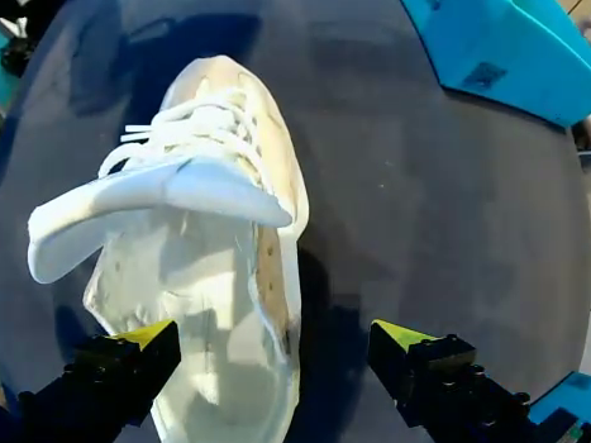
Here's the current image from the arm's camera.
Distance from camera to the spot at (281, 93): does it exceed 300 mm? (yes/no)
No.

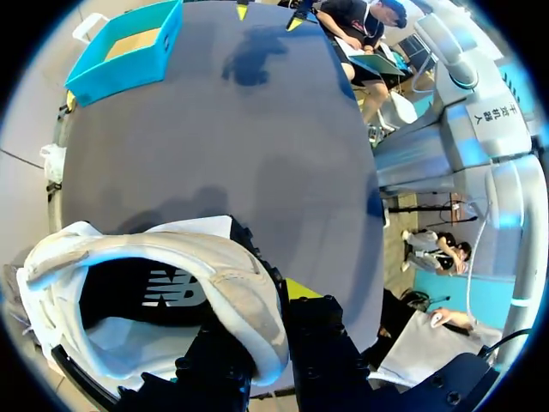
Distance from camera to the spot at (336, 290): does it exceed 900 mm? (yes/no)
No.

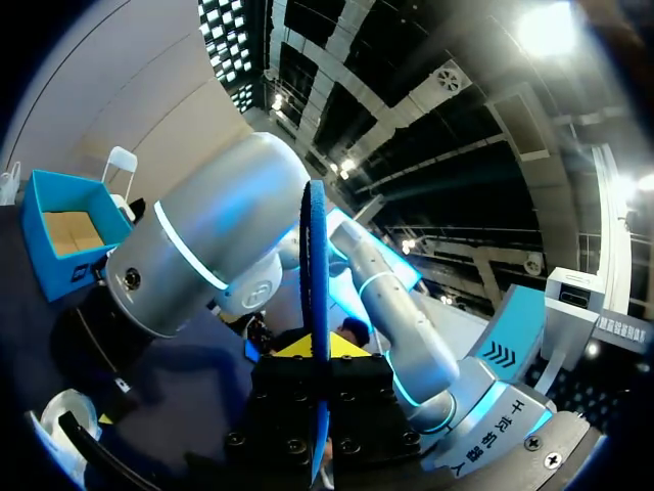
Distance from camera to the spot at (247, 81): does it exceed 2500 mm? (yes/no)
Yes.

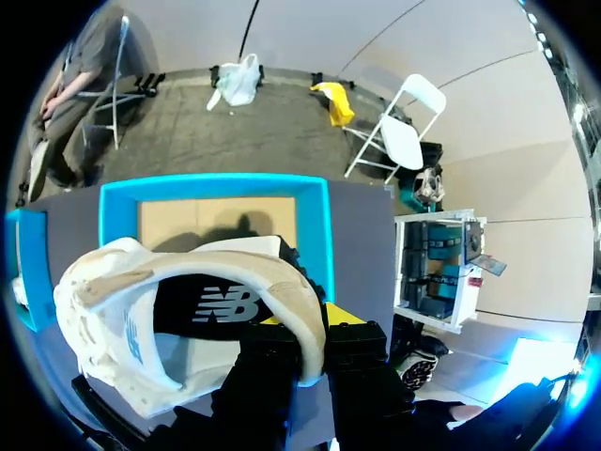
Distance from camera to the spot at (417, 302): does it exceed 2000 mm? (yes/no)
No.

